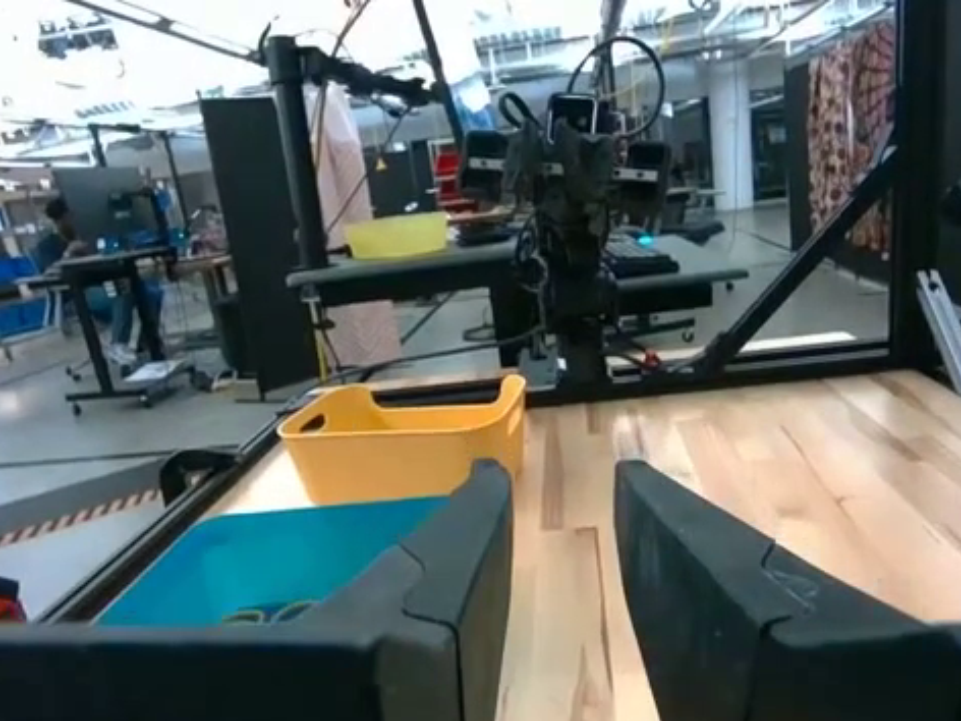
[request] What forward distance along the tool axis separates the fingertips from the blue basket at (269, 559) in meters?
[reply] approx. 0.277 meters
[request] Is the blue basket at (269, 559) higher or lower than the gripper's aim point in the wrist camera, and by what distance in meters?
[reply] 0.214 meters down
[request] Estimate how far the blue basket at (269, 559) sits to the left or right of the gripper tips. I need it in meters.
[reply] 0.170 meters left
